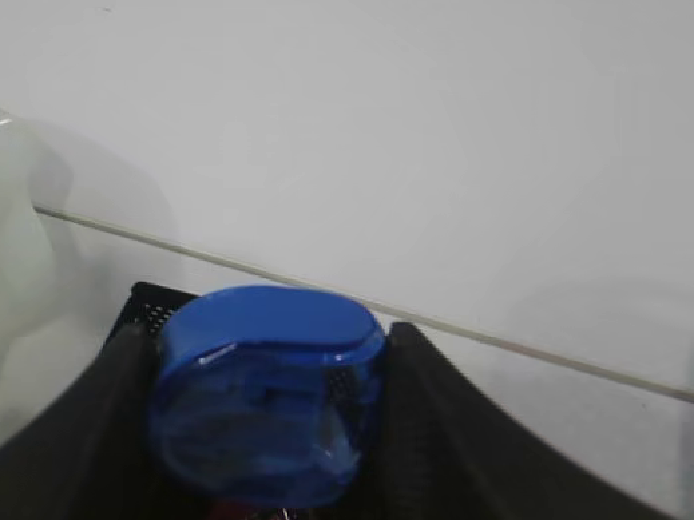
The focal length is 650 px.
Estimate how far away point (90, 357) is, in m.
0.27
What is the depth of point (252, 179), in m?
0.33
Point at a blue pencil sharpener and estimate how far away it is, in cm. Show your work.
Location: (264, 403)
Edge pixels: (158, 379), (376, 412)
Size in the image = √((376 − 158)² + (412 − 379)²) = 220 px
Physical size ≈ 3.7 cm
Distance from the camera = focal length × physical size / size in the image = 650 × 3.7 / 220 = 10.9 cm
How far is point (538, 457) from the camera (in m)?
0.08
